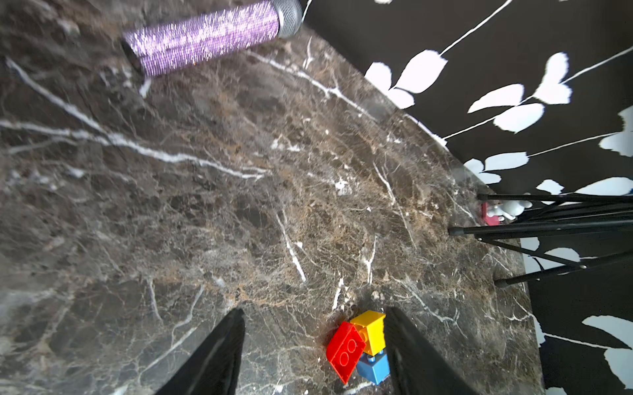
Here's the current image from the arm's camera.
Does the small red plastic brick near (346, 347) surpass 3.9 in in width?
no
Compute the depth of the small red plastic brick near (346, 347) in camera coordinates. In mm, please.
about 258 mm
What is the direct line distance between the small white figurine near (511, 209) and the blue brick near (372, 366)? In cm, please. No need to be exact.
about 51 cm
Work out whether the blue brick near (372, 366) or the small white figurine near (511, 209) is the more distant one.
the small white figurine
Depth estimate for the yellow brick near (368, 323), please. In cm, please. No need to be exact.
about 28 cm
